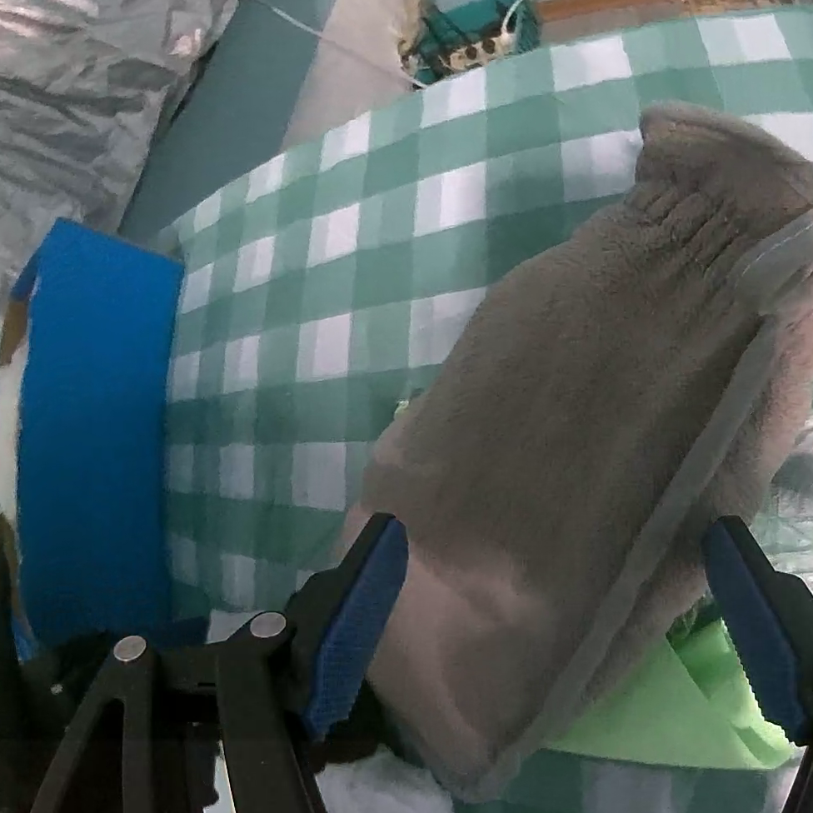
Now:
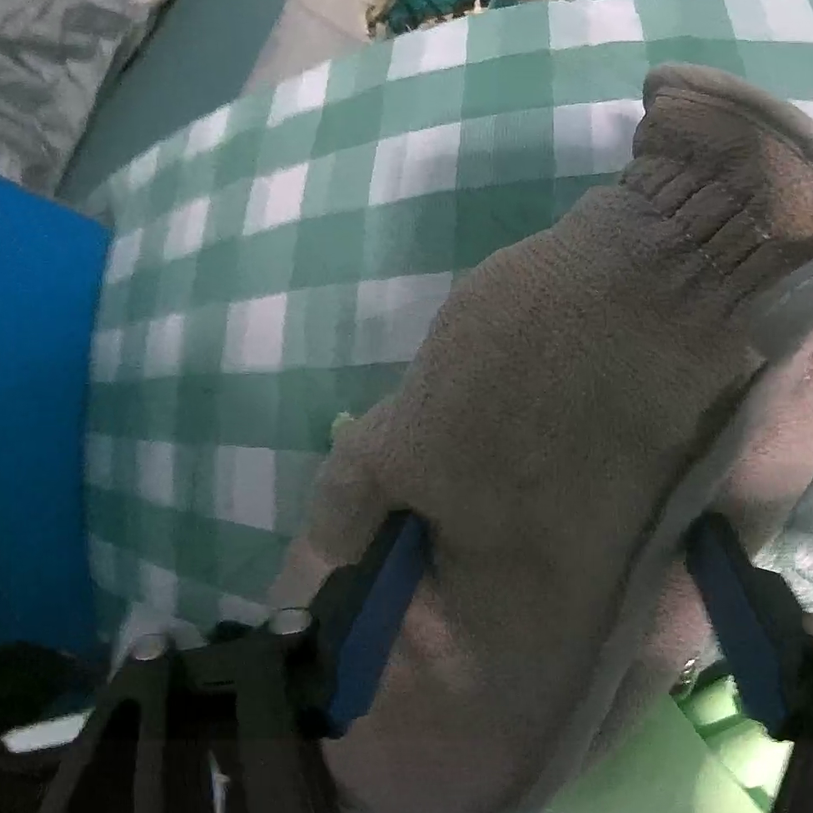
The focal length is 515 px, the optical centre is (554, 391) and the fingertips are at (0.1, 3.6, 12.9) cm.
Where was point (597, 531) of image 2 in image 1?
[600, 491]
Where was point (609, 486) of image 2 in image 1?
[612, 451]
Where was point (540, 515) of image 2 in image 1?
[553, 477]
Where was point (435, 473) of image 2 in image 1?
[468, 442]
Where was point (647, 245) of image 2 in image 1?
[639, 246]
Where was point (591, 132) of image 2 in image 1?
[592, 161]
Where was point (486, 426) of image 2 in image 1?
[512, 398]
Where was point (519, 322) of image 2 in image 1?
[539, 312]
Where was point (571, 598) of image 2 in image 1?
[578, 553]
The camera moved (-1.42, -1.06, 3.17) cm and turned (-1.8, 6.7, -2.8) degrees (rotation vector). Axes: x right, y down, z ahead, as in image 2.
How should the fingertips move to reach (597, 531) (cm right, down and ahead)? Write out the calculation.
Same point in image 1: (600, 491)
Lens distortion: small
Without the rotation = (600, 491) rotated by (1.8, -6.7, 2.8) degrees = (535, 475)
Parallax in x = 535 − 597 = -62 px
Pixels from centre = 535 − 554 = -19 px
Depth = (focal length × move right − pixels from centre × move ahead) / parallax = (515 × (-1.42) − (-19) × 3.17) / (-62) = (-731.3 − (-60.23)) / (-62) = -671.07 / (-62) = 10.8 cm
Right of the camera = (x − centre x) × depth / focal length = (597 − 554) × 10.8 / 515 = 0.9 cm
Down from the camera = (y − centre y) × depth / focal length = (531 − 391) × 10.8 / 515 = 2.9 cm
From the fingertips = (right, down, depth) − fingertips = (0.9, 2.9, 10.8) − (0.1, 3.6, 12.9) = (0.8, -0.7, -2.1) cm
Between the fingers? maybe
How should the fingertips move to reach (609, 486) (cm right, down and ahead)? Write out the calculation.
Same point in image 1: (612, 451)
Lens distortion: small
Without the rotation = (612, 451) rotated by (1.8, -6.7, 2.8) degrees = (549, 436)
Parallax in x = 549 − 609 = -60 px
Pixels from centre = 549 − 554 = -5 px
Depth = (focal length × move right − pixels from centre × move ahead) / parallax = (515 × (-1.42) − (-5) × 3.17) / (-60) = (-731.3 − (-15.85)) / (-60) = -715.45 / (-60) = 11.9 cm
Right of the camera = (x − centre x) × depth / focal length = (609 − 554) × 11.9 / 515 = 1.3 cm
Down from the camera = (y − centre y) × depth / focal length = (486 − 391) × 11.9 / 515 = 2.2 cm
From the fingertips = (right, down, depth) − fingertips = (1.3, 2.2, 11.9) − (0.1, 3.6, 12.9) = (1.2, -1.4, -1.0) cm
Between the fingers? maybe
